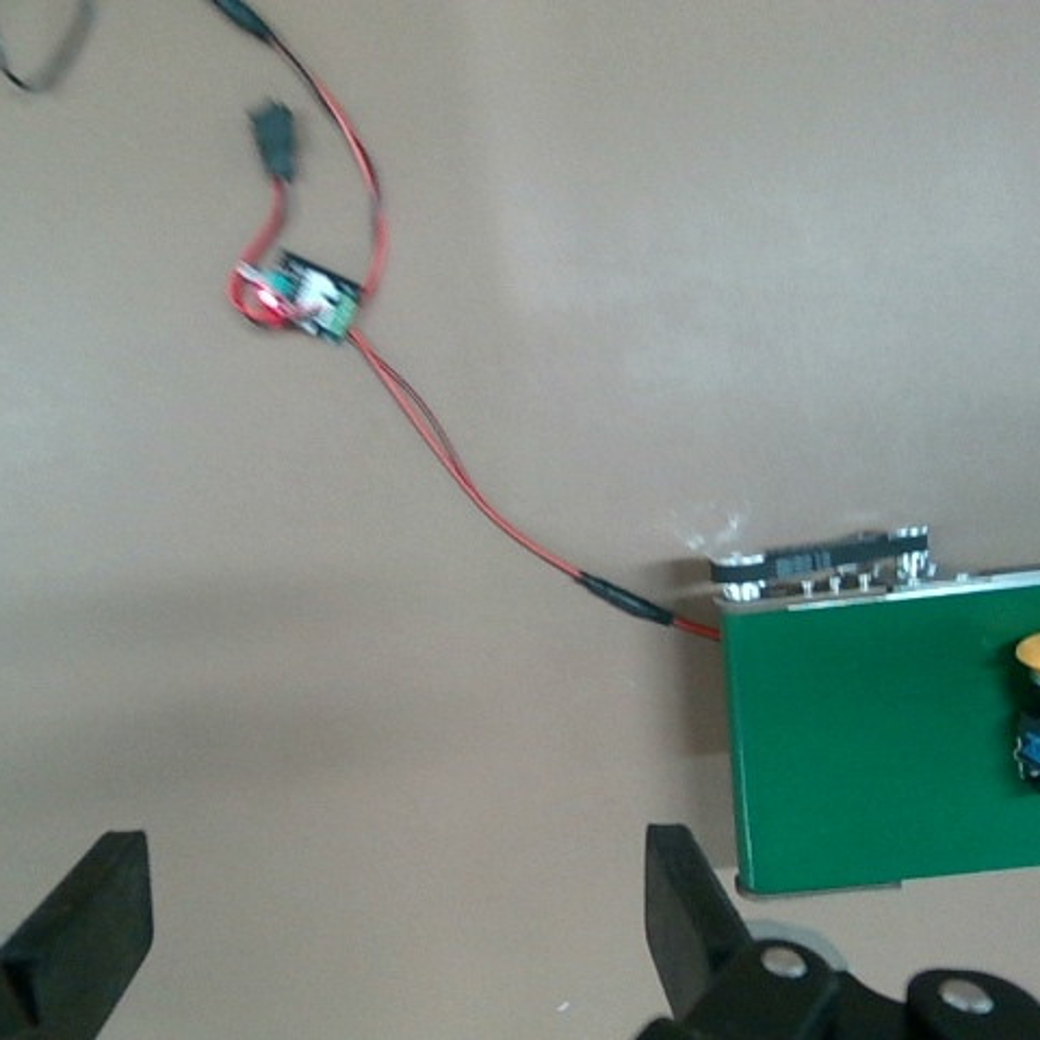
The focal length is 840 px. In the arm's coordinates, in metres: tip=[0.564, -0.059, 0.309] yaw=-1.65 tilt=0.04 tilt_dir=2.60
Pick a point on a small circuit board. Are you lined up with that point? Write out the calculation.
Small circuit board: at (300, 293)
Where the gripper would land: (447, 570)
Gap right in the image ≈ -0.076 m
Gap up in the image ≈ 0.156 m
Image right, in the arm's axes = (cos(yaw), sin(yaw)) = (cos(-1.65), sin(-1.65)) = (-0.079, -0.997)
Image up, in the arm's axes = (-sin(yaw), cos(yaw)) = (0.997, -0.079)
Move = gap right × image right + gap up × image up = -0.076 × (-0.079, -0.997) + 0.156 × (0.997, -0.079) = (0.162, 0.063) m
Target = tip + move = (0.564, -0.059) + (0.162, 0.063) = (0.726, 0.004) m
Length of the move = √(0.162² + 0.063²) = 0.174 m
Lined up (within 0.02 m)? 0.174 ≥ 0.02, so no
